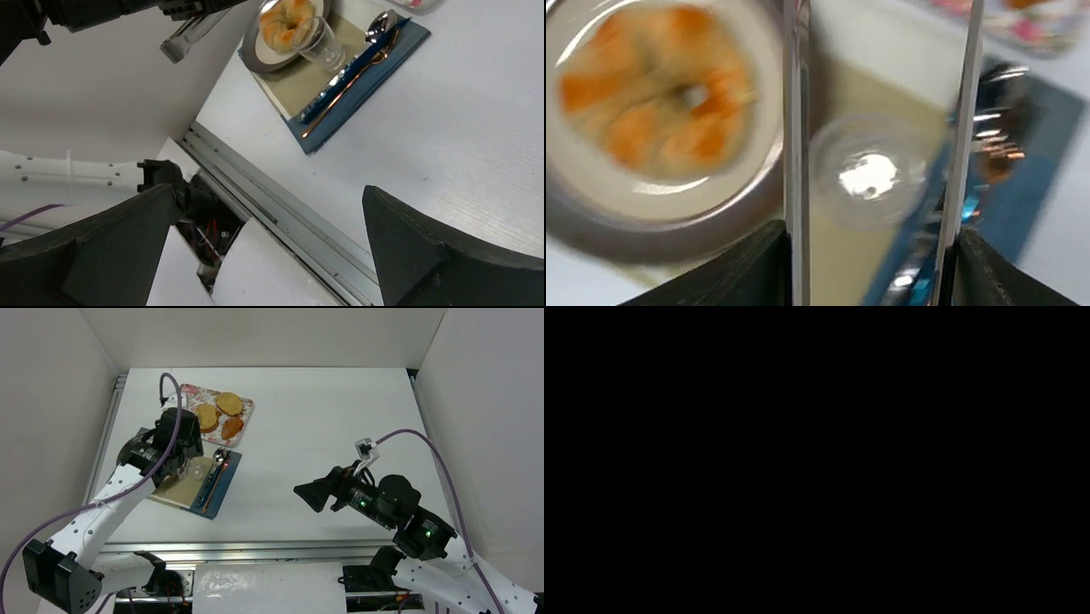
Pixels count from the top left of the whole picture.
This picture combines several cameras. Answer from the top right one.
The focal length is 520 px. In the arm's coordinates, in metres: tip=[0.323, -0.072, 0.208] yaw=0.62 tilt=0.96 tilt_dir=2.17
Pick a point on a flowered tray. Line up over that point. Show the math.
Flowered tray: pixel (1034, 24)
Going straight down, the gripper lands at: (873, 225)
Gap right in the image ≈ 0.107 m
Gap up in the image ≈ 0.136 m
Image right, in the arm's axes = (cos(yaw), sin(yaw)) = (cos(0.62), sin(0.62)) = (0.814, 0.581)
Image up, in the arm's axes = (-sin(yaw), cos(yaw)) = (-0.581, 0.814)
Move = gap right × image right + gap up × image up = 0.107 × (0.814, 0.581) + 0.136 × (-0.581, 0.814) = (0.008, 0.173) m
Target = tip + move = (0.323, -0.072) + (0.008, 0.173) = (0.331, 0.101) m
Length of the move = √(0.008² + 0.173²) = 0.173 m
Lined up before moving (within 0.02 m)? 0.173 ≥ 0.02, so no
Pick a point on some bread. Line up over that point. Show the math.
Bread: pixel (655, 109)
Going straight down, the gripper lands at: (873, 225)
Gap right in the image ≈ -0.129 m
Gap up in the image ≈ 0.067 m
Image right, in the arm's axes = (cos(yaw), sin(yaw)) = (cos(0.62), sin(0.62)) = (0.814, 0.581)
Image up, in the arm's axes = (-sin(yaw), cos(yaw)) = (-0.581, 0.814)
Move = gap right × image right + gap up × image up = -0.129 × (0.814, 0.581) + 0.067 × (-0.581, 0.814) = (-0.144, -0.020) m
Target = tip + move = (0.323, -0.072) + (-0.144, -0.020) = (0.179, -0.092) m
Length of the move = √((-0.144)² + (-0.020)²) = 0.145 m
Lined up before moving (within 0.02 m)? 0.145 ≥ 0.02, so no
